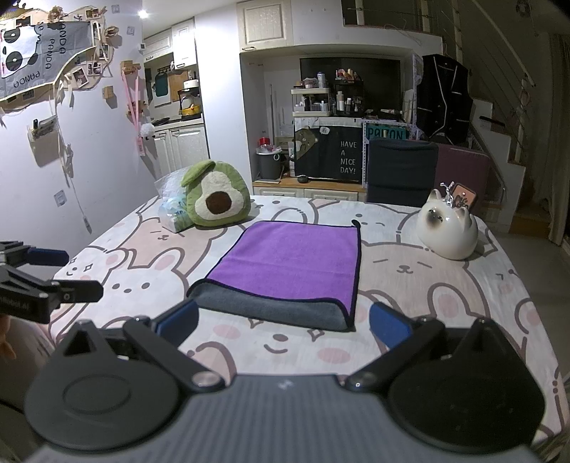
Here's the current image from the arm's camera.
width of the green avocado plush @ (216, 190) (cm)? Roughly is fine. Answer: Approximately 17 cm.
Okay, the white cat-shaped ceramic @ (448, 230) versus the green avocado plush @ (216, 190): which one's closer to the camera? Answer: The white cat-shaped ceramic is closer.
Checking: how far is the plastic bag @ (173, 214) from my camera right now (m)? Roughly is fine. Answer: About 0.69 m.
